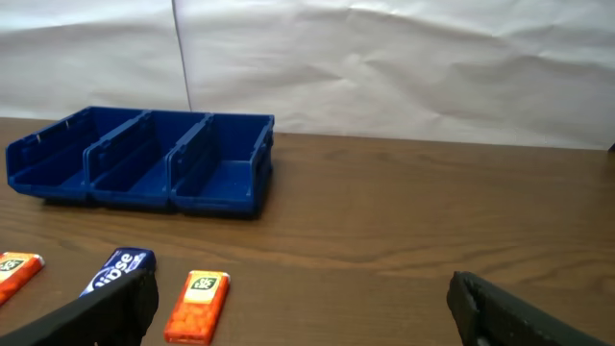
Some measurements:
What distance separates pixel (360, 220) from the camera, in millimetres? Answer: 392 mm
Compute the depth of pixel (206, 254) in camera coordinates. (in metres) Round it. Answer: 0.34 m
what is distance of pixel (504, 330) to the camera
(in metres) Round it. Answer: 0.08 m
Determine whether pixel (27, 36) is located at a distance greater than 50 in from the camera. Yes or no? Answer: No
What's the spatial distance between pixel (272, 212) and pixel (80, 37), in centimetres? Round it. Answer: 50 cm
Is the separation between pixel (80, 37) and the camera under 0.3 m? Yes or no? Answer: No
